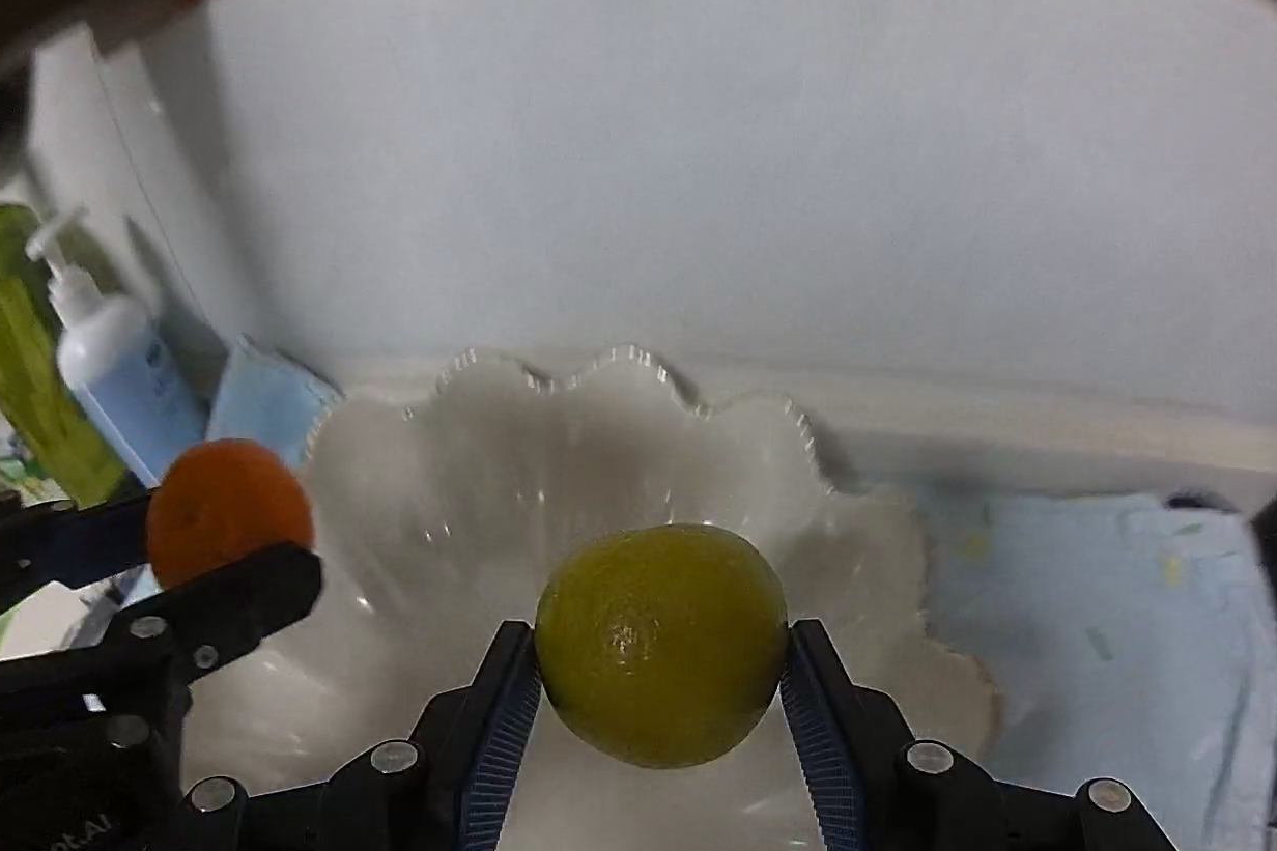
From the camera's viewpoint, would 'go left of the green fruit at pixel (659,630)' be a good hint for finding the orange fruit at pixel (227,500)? yes
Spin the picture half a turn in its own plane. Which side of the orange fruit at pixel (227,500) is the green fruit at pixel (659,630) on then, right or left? left
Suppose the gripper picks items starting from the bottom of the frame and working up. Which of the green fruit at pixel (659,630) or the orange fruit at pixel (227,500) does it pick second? the orange fruit
